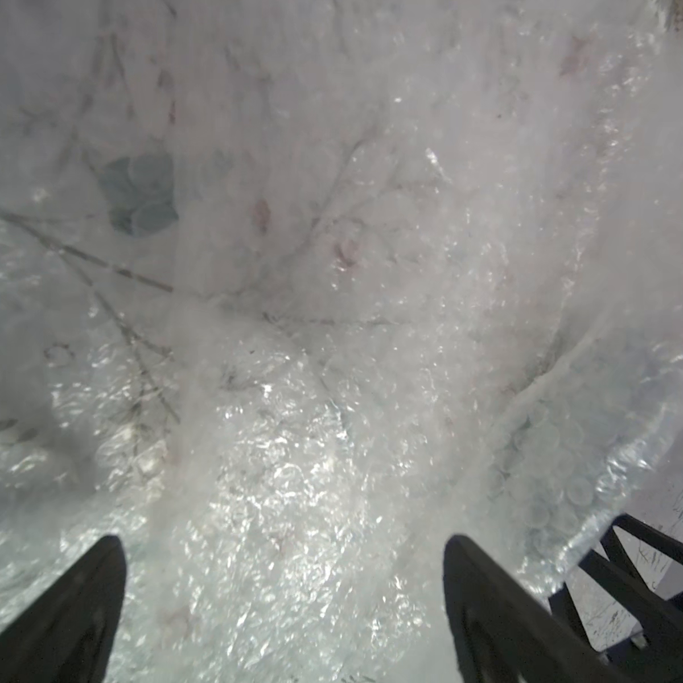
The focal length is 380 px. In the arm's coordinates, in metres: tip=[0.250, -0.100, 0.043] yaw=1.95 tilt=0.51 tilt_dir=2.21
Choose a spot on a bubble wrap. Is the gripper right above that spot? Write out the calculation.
Bubble wrap: at (276, 288)
Spot straight below the gripper: (244, 469)
Offset right in the picture ≈ 0.014 m
Offset up in the picture ≈ 0.055 m
Picture right, in the arm's axes = (cos(yaw), sin(yaw)) = (cos(1.95), sin(1.95)) = (-0.370, 0.929)
Picture up, in the arm's axes = (-sin(yaw), cos(yaw)) = (-0.929, -0.370)
Move = offset right * picture right + offset up * picture up = 0.014 * (-0.370, 0.929) + 0.055 * (-0.929, -0.370) = (-0.056, -0.007) m
Goal = tip + move = (0.250, -0.100) + (-0.056, -0.007) = (0.194, -0.107) m
Distance to move = sqrt((-0.056)^2 + (-0.007)^2) = 0.056 m
Lined up (within 0.02 m)? 0.056 >= 0.02, so no
